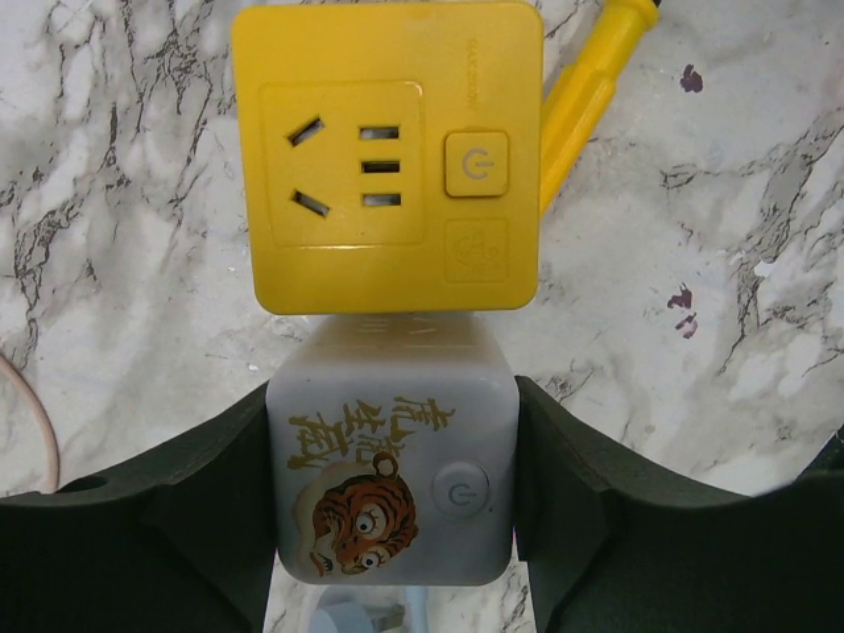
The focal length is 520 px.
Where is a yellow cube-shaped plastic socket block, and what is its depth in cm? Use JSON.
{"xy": [388, 115], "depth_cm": 9.9}
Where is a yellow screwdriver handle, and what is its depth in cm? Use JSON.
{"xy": [578, 99], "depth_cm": 16.7}
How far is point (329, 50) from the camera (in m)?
0.095
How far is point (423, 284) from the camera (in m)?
0.107
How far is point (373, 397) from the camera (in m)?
0.110
